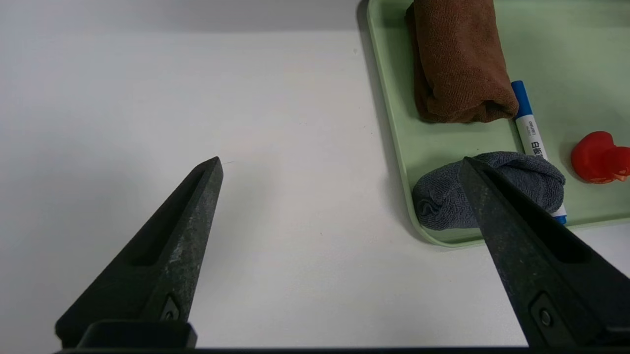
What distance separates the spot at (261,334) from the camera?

approximately 236 mm

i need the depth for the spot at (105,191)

approximately 246 mm

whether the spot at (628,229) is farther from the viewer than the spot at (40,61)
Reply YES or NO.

YES

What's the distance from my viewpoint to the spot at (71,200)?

approximately 240 mm

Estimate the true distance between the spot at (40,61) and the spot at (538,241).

approximately 359 mm

